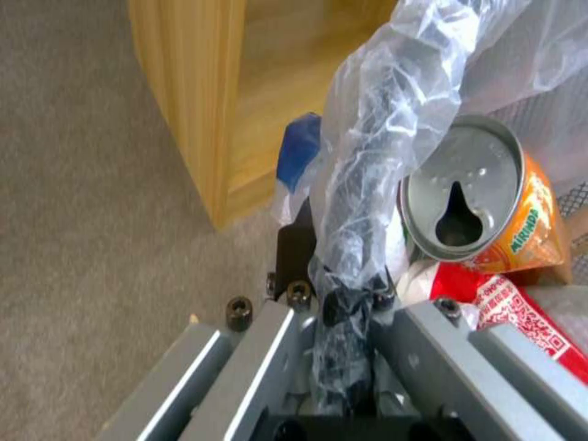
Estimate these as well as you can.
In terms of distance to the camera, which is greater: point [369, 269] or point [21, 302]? Point [21, 302]
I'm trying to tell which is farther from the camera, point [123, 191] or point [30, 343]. Point [123, 191]
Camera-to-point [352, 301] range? Around 10.2 cm
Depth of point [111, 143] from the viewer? Around 56.8 cm
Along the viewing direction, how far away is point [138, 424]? Around 6.6 cm
